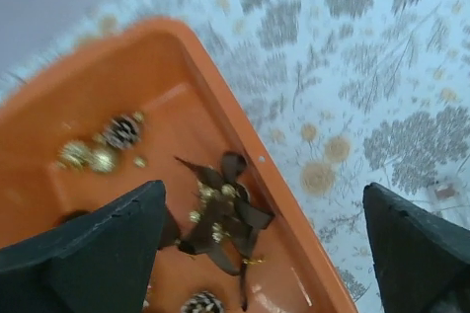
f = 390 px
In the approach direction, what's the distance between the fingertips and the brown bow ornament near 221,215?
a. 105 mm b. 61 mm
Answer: a.
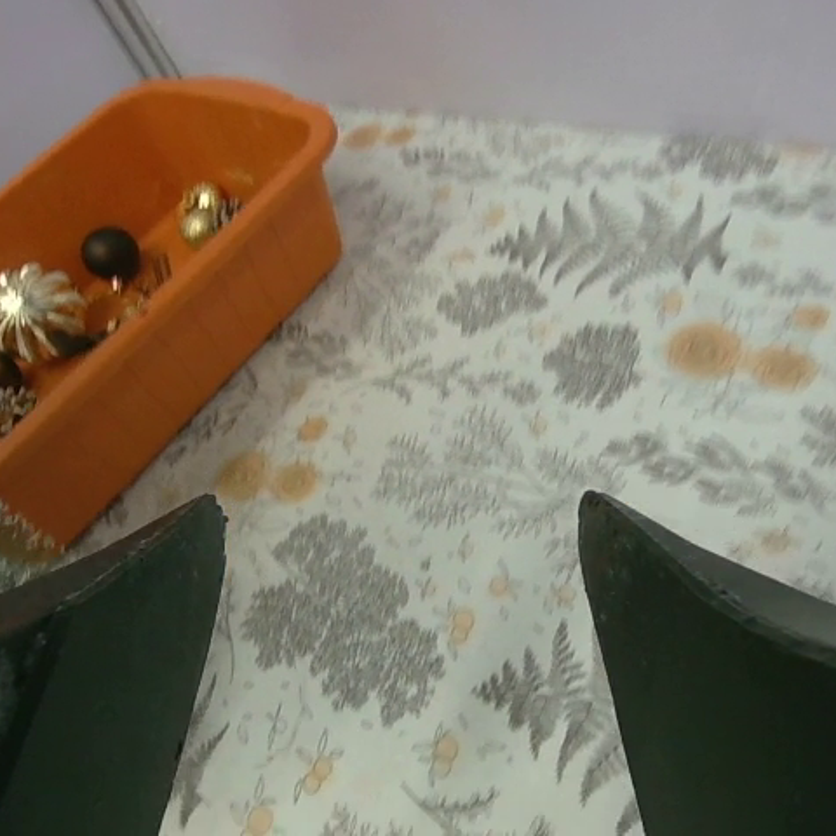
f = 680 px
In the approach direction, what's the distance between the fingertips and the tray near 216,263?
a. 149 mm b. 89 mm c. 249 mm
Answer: c.
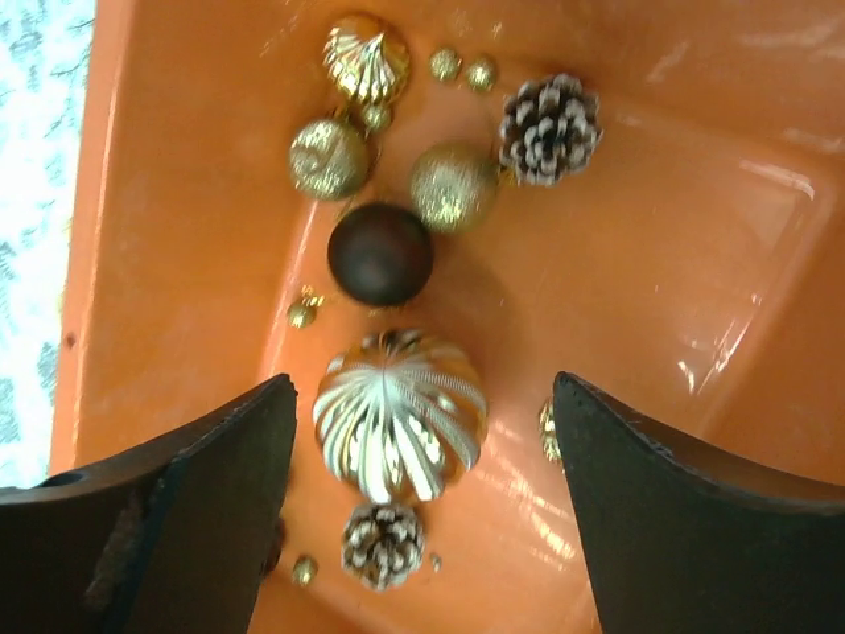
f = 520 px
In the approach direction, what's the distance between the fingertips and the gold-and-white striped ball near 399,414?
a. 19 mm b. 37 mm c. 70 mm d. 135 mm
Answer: a.
